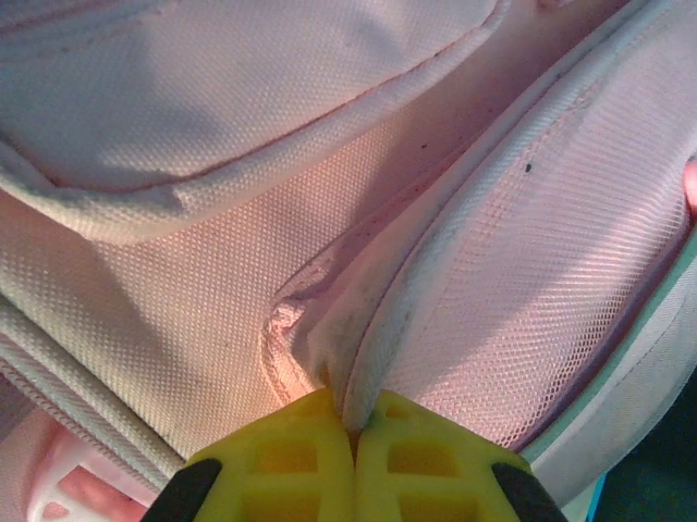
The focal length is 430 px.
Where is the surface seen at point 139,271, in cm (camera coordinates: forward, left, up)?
(8.9, 4.4, -0.2)

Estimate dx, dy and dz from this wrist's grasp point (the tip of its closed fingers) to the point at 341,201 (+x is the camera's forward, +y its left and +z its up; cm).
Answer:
(1.4, 0.3, 4.9)

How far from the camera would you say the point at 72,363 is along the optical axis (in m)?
0.086

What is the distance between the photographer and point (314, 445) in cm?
6.9

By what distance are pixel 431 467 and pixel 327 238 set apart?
57 millimetres

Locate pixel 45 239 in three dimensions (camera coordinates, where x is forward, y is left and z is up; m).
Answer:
(0.081, 0.058, 0.004)

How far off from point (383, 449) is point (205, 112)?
0.072 m

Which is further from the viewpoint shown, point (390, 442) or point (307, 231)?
point (307, 231)

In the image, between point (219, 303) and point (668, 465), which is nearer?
point (219, 303)

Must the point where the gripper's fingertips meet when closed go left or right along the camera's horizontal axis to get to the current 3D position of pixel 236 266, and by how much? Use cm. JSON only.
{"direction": "left", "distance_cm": 2.7}

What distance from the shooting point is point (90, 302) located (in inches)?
3.35

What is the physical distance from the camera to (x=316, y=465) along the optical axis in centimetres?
6.4

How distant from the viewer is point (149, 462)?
0.310 feet

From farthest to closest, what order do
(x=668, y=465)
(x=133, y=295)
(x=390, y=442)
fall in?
(x=668, y=465)
(x=133, y=295)
(x=390, y=442)

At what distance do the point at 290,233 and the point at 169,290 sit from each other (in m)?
0.030

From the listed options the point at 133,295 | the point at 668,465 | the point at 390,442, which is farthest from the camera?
the point at 668,465

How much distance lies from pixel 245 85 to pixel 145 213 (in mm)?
33

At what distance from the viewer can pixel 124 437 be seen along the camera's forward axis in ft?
0.302

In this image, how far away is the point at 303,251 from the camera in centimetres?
10.4

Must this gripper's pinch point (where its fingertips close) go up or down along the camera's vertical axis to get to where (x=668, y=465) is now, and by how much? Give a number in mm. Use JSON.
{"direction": "down", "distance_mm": 223}

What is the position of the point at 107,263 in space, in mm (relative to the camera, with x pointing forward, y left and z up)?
(86, 50, -1)

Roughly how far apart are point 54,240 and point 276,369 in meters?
0.055

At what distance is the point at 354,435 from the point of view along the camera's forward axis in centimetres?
7.1

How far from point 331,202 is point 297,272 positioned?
0.019 meters

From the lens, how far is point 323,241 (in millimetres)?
106

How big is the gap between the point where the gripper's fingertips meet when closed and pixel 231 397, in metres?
0.031
